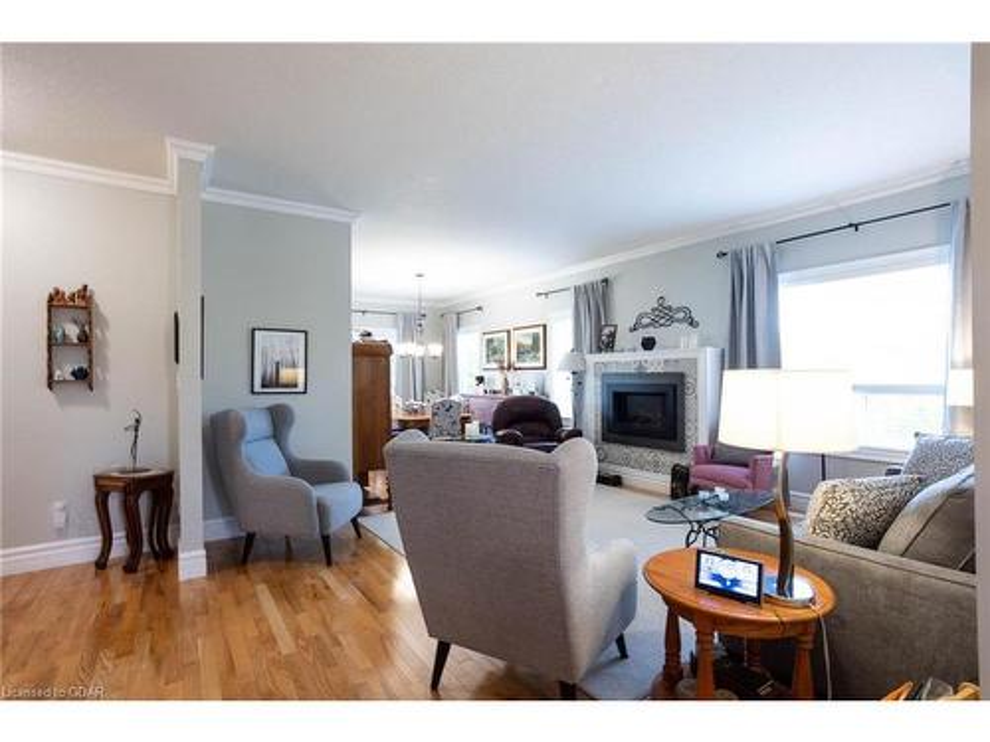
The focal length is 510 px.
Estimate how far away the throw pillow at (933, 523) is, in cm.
149.1
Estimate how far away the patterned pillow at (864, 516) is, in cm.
172.1
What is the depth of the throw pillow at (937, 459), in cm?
285.7
